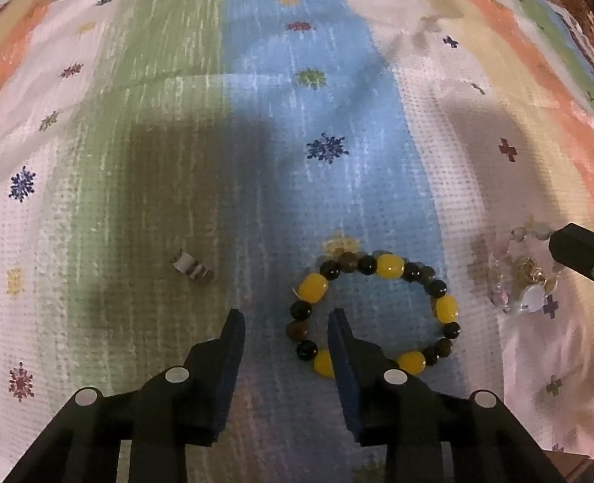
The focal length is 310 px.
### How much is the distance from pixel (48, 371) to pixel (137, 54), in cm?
21.8 cm.

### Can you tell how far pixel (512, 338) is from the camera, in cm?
14.4 cm.

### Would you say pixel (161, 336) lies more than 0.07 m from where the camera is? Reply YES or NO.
YES.

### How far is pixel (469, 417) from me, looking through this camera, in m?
0.060 m.

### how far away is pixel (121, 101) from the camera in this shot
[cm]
15.7 cm.

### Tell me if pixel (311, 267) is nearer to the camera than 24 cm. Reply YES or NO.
YES.

